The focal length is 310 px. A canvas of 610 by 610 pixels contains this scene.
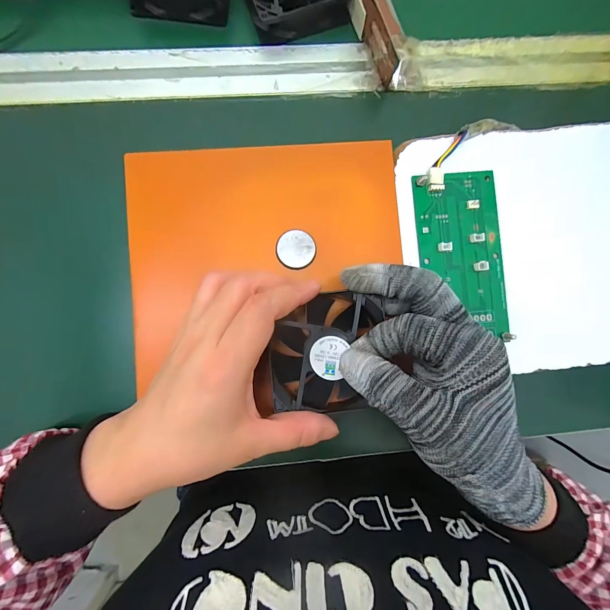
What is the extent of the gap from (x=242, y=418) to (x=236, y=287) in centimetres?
7.4

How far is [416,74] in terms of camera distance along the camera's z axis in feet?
0.86

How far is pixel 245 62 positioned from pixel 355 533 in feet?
1.17

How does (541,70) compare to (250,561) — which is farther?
(541,70)

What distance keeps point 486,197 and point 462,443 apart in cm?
19.1

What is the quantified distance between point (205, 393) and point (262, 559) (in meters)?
0.10

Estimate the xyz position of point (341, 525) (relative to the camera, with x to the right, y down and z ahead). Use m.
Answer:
(0.022, 0.134, 0.187)

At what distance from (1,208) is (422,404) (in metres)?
0.75

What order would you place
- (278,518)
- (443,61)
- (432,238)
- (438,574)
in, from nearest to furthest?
(438,574) < (278,518) < (432,238) < (443,61)

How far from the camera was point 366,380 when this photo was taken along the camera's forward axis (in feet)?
0.55

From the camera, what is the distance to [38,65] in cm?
24.4

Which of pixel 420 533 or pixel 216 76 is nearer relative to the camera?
pixel 420 533

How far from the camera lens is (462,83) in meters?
0.27

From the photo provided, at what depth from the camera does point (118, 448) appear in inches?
6.81

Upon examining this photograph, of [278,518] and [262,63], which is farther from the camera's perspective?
[262,63]

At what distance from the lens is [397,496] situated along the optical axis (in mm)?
210

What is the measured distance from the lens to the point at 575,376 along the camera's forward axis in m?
0.40

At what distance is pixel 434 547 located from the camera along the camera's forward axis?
0.574 ft

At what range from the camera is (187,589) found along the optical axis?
0.16 m

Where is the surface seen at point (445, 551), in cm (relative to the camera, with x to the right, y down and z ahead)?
(8.0, 14.0, 17.4)

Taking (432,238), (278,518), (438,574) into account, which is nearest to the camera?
(438,574)

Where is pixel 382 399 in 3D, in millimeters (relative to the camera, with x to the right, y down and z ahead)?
(41, 50, 161)

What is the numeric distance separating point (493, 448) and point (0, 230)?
787mm
